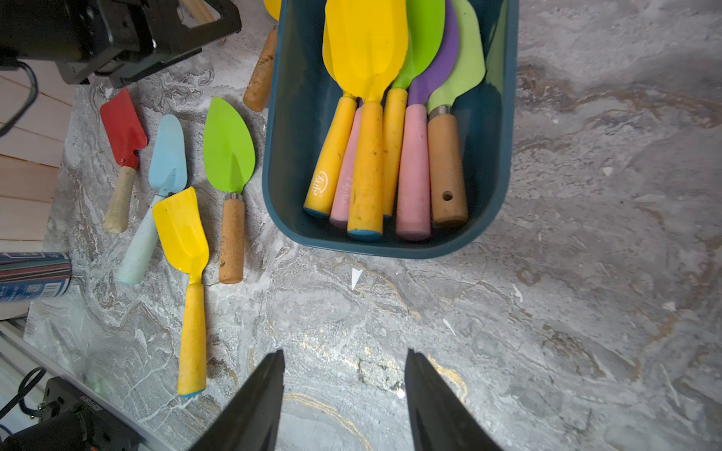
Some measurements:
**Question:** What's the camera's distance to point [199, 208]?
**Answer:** 30.6 centimetres

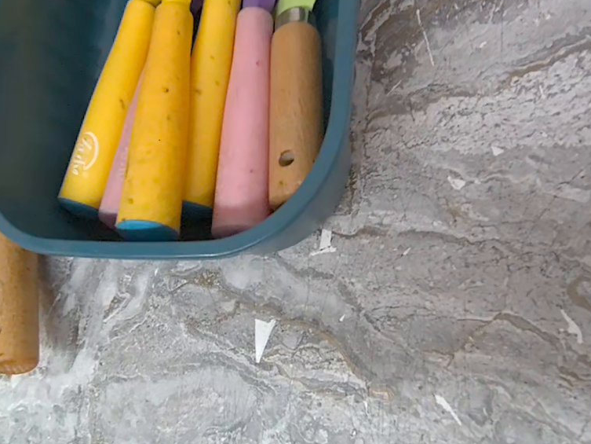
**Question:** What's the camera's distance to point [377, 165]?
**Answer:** 23.9 centimetres

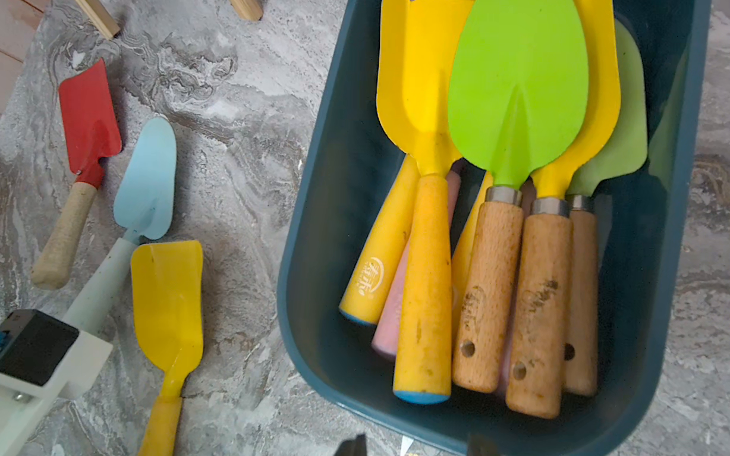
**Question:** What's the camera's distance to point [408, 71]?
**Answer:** 21.8 centimetres

